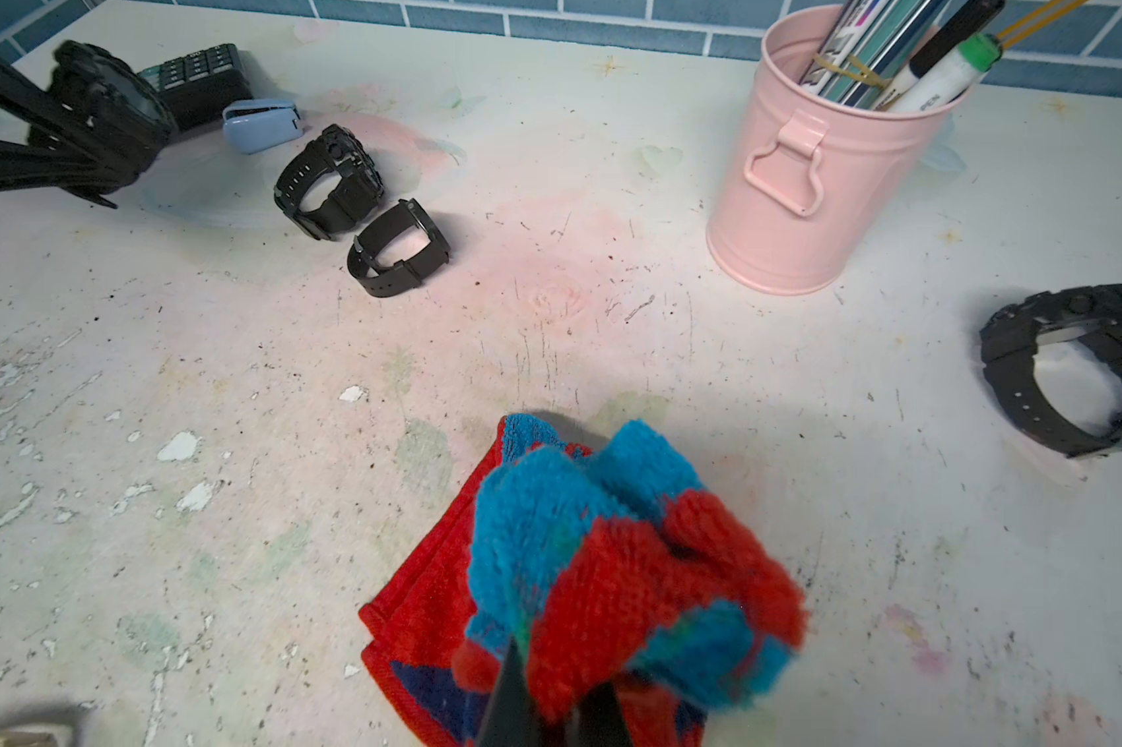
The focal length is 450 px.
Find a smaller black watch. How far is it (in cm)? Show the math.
Pixel: (336, 151)
Edges: (294, 222), (364, 152)
Size in pixels = sqrt((364 - 294)**2 + (222 - 152)**2) = 99 px
Physical size ~ 6.9 cm
Depth = focal length * physical size / size in pixels = 450 * 6.9 / 99 = 31.4 cm
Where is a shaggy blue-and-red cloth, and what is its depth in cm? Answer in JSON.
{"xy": [591, 569], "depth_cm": 7.8}
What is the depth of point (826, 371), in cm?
26.8
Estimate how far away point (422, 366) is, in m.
0.28
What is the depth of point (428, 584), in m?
0.21
